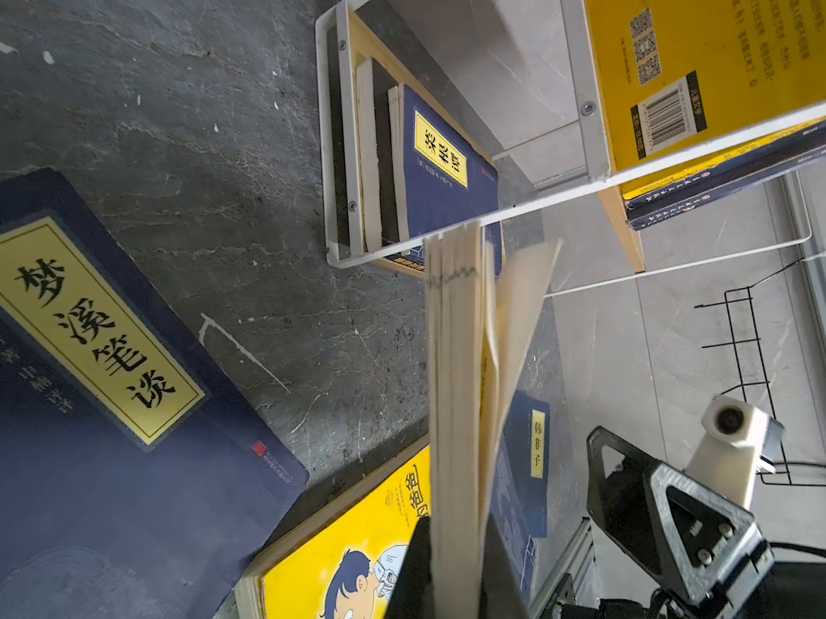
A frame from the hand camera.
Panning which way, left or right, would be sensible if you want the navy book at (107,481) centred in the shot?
left
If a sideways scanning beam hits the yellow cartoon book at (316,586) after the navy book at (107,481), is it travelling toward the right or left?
right
